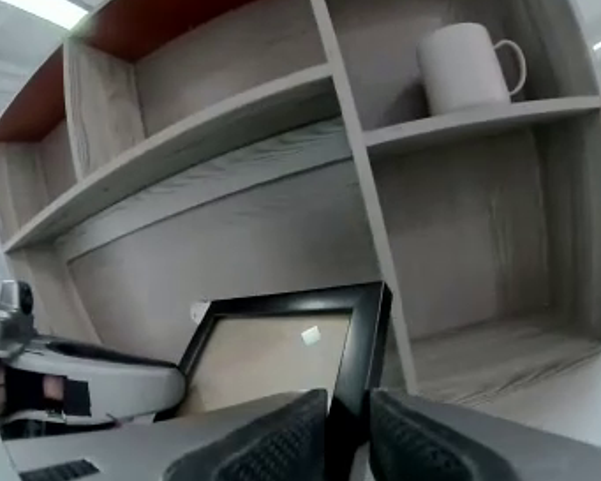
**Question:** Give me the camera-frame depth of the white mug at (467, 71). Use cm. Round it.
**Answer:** about 20 cm

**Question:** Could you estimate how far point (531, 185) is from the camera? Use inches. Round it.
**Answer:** about 11 in

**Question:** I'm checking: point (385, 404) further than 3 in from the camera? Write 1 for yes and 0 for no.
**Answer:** 1

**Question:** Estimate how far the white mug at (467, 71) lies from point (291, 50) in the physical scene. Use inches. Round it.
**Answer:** about 9 in

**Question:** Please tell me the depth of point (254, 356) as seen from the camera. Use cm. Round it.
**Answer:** about 15 cm

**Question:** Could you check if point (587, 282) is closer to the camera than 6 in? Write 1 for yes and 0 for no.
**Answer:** 0

